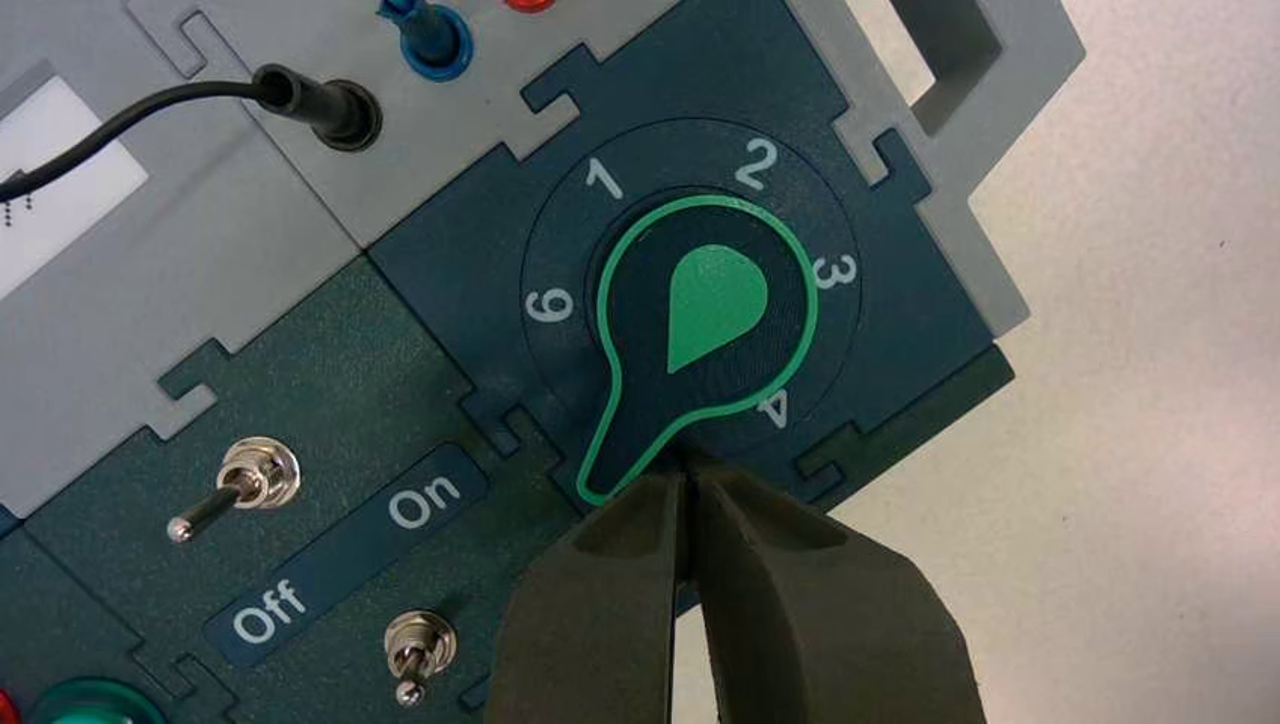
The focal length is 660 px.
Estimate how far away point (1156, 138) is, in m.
0.227
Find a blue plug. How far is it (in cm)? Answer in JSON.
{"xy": [429, 36], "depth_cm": 11.8}
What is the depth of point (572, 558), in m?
0.086
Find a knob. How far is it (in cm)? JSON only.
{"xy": [707, 309], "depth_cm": 12.0}
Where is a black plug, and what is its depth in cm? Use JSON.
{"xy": [325, 106], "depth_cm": 11.2}
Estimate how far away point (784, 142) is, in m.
0.136
